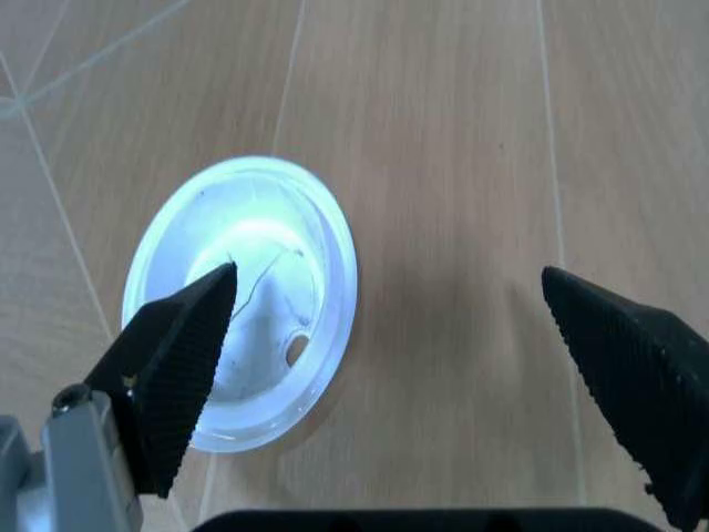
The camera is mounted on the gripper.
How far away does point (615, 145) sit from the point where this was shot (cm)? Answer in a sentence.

Point (615, 145) sits 17.4 centimetres from the camera.

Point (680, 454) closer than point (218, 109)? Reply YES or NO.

YES

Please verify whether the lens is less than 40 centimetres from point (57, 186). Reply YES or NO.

YES

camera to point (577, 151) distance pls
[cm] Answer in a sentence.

In camera coordinates, point (577, 151) has a depth of 17.4 centimetres.

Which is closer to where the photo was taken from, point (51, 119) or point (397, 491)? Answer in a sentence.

The nearer to the camera, of point (51, 119) and point (397, 491), is point (397, 491).

